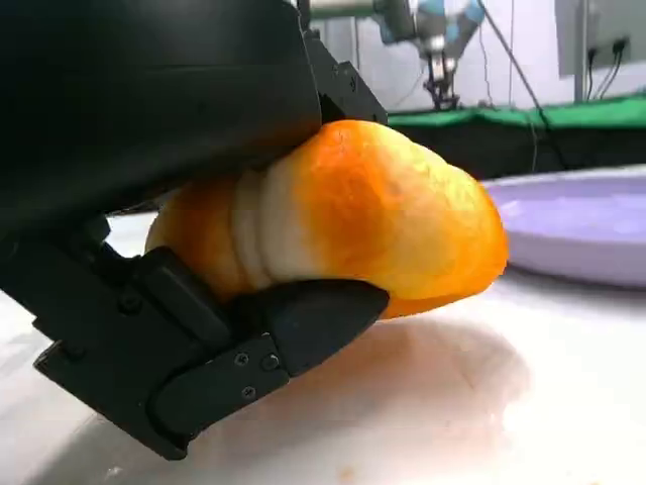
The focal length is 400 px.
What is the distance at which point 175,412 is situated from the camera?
85 millimetres

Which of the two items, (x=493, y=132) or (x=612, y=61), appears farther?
(x=612, y=61)

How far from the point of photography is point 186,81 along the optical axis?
0.066 meters

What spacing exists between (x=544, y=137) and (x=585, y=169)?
0.103 metres

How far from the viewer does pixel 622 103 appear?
2.459 feet

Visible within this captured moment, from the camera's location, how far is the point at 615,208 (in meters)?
0.287

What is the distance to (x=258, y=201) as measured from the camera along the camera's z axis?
0.092m

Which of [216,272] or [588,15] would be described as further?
[588,15]

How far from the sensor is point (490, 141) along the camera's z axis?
0.782 metres

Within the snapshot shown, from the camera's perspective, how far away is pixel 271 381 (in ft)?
0.300

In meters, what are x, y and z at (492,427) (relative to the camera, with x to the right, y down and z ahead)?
(0.048, 0.054, 0.115)

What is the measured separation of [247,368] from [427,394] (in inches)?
2.84

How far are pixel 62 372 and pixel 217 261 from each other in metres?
0.037

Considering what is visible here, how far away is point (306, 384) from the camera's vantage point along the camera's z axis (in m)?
0.147

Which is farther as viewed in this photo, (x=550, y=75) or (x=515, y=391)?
(x=550, y=75)

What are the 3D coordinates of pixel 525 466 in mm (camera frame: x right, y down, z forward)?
(50, 57, 100)

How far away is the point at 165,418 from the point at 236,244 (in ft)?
0.134

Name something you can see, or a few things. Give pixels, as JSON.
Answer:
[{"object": "bread", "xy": [353, 216]}]
